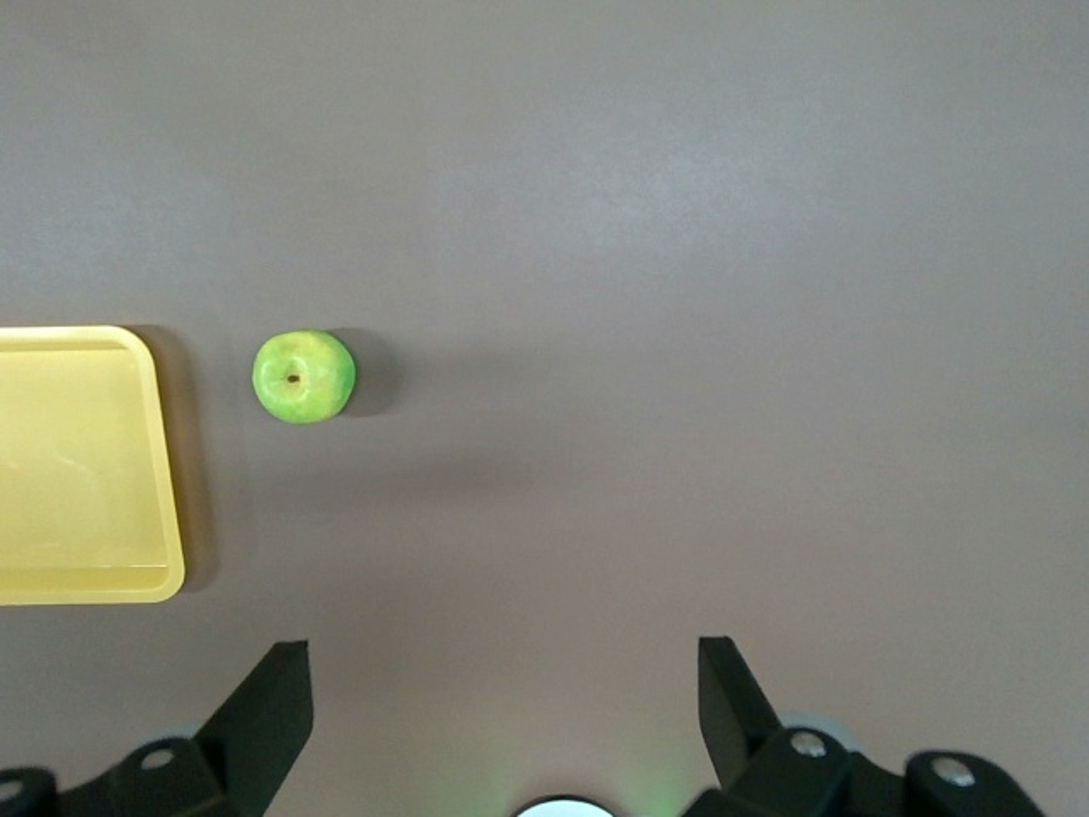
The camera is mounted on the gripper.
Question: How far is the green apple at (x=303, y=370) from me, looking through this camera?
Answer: around 53.4 cm

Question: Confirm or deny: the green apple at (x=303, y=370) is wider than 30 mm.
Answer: yes

